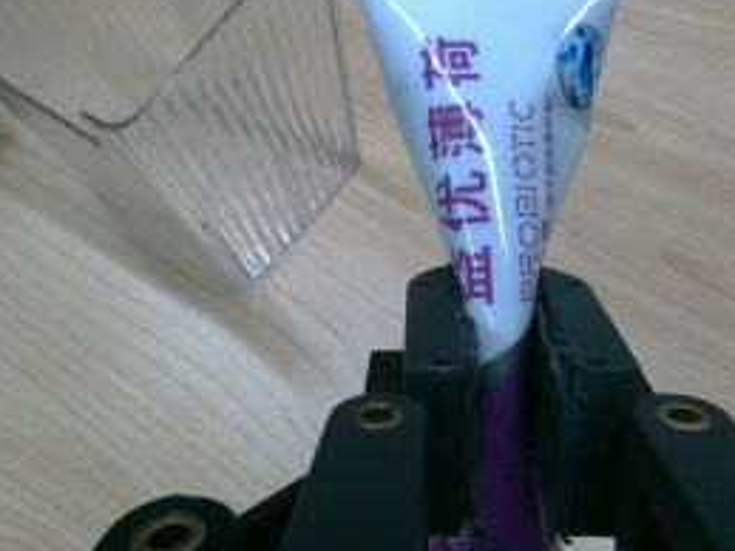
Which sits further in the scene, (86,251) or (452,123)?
(86,251)

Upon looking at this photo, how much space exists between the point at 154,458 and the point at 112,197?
10.4 centimetres

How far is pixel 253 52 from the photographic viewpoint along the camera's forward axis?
0.181 meters

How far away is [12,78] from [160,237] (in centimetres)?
7.6

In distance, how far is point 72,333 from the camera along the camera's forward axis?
0.856 feet

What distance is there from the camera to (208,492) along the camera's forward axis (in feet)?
0.731

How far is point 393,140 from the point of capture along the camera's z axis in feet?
0.932

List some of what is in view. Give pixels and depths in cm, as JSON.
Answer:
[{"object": "toothpaste tube", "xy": [492, 120], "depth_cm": 7.1}]

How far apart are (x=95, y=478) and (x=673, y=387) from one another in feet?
0.694

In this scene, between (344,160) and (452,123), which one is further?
(344,160)

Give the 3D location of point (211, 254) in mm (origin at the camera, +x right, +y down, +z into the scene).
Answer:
(-54, -7, 224)

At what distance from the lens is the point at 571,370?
0.235ft

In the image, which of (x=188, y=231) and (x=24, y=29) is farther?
(x=24, y=29)

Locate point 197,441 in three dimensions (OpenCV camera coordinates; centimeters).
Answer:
(-6.1, 6.0, 23.2)

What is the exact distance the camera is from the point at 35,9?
0.236 metres

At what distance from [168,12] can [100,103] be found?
0.048m

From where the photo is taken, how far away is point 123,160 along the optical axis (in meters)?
0.177

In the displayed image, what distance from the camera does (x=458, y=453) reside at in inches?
2.89
